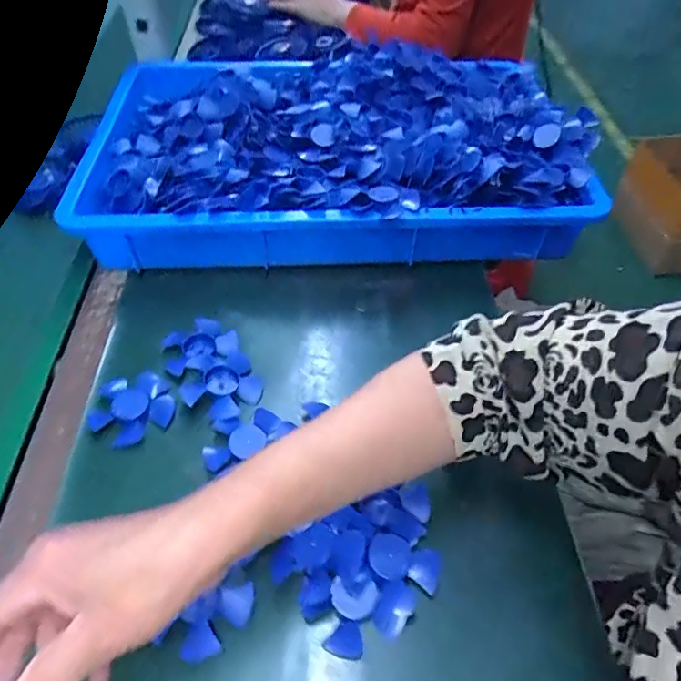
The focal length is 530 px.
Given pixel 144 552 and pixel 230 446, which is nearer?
pixel 144 552

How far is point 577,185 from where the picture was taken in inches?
22.14

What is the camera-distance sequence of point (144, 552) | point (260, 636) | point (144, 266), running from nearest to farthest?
point (144, 552)
point (260, 636)
point (144, 266)

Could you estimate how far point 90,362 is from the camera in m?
0.499

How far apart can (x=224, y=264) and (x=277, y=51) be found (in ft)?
1.529

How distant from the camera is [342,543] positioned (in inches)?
14.59

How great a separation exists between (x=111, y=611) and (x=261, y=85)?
0.617 metres

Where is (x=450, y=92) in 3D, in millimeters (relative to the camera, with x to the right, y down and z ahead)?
(133, -301, 639)

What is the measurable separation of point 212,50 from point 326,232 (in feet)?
1.887

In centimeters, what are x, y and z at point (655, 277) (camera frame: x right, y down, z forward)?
(94.5, -19.0, 158.5)

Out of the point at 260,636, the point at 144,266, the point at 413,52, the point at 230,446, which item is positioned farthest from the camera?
the point at 413,52

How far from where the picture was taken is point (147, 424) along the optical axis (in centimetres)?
45.4

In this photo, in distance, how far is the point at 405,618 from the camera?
363mm

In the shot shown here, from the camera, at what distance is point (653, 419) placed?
259mm

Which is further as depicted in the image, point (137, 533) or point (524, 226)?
point (524, 226)

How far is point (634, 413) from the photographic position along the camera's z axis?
266 mm

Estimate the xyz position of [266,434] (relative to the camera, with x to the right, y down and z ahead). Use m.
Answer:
(-0.063, 0.080, 0.449)

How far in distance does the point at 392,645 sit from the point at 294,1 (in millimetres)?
1166

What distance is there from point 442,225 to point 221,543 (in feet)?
1.278

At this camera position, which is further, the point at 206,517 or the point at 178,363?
the point at 178,363

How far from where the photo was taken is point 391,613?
14.36 inches

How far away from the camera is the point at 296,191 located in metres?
0.552

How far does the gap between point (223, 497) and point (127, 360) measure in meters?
0.272
